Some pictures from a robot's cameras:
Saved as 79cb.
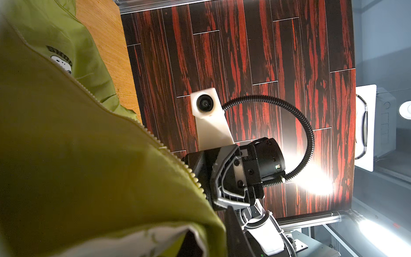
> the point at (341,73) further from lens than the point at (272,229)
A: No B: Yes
B
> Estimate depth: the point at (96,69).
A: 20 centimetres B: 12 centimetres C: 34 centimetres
C
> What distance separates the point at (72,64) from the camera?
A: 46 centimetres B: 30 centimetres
B
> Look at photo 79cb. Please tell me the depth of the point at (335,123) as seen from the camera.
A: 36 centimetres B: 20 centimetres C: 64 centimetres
C
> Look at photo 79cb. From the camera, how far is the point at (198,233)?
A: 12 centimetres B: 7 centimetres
B
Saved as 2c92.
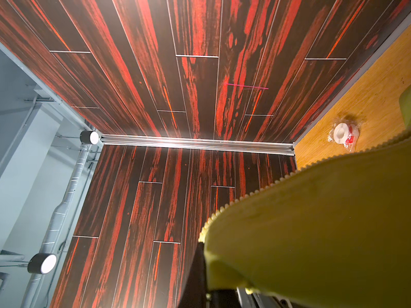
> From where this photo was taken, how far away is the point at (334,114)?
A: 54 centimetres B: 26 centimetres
A
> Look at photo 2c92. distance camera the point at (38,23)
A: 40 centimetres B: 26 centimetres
A
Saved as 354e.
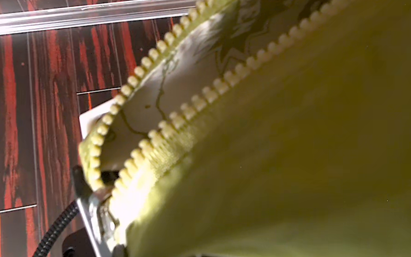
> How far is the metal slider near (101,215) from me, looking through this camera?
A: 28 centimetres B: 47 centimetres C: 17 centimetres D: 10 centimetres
D
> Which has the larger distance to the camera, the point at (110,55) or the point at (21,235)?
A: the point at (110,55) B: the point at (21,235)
A
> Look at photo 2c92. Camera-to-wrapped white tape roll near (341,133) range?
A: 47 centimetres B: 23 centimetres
A
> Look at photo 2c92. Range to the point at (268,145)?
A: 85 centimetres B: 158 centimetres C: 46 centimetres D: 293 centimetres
A
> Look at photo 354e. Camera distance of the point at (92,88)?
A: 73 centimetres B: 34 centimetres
A
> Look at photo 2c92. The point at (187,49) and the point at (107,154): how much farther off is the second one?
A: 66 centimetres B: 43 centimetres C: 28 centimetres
B
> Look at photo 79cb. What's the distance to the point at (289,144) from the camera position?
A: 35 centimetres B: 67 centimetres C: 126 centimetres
B
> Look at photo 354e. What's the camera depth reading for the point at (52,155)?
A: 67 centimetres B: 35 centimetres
A
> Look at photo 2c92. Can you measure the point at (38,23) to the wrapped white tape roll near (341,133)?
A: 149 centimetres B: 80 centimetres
B
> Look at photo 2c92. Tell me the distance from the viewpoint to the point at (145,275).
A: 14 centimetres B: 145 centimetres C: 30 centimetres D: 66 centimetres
D
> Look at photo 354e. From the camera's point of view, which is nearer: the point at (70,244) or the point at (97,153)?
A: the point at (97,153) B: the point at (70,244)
A
